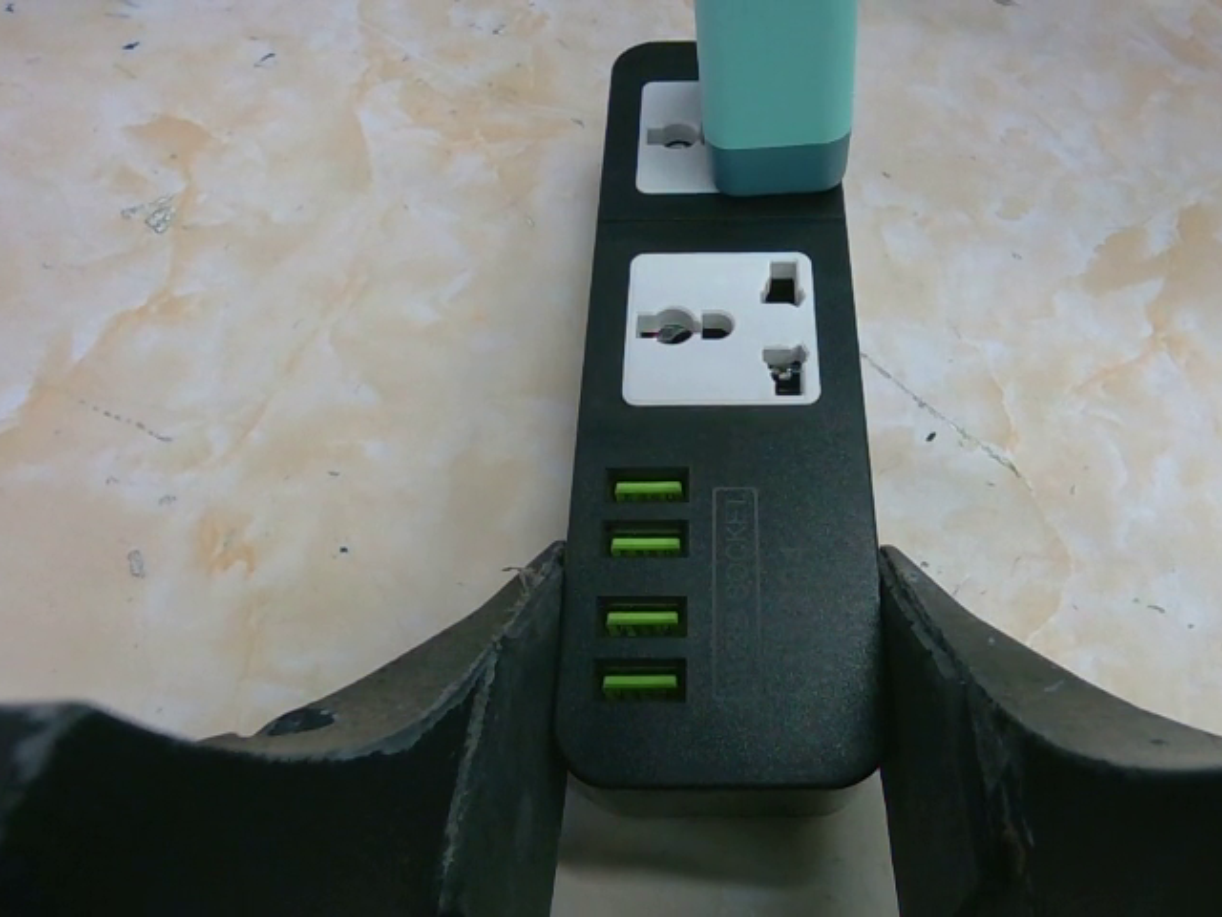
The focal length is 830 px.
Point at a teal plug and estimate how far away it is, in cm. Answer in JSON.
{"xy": [778, 86], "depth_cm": 14.2}
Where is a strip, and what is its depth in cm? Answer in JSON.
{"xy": [720, 440], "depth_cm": 13.6}
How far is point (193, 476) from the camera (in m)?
0.159
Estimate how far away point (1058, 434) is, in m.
0.183
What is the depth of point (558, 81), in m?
0.221
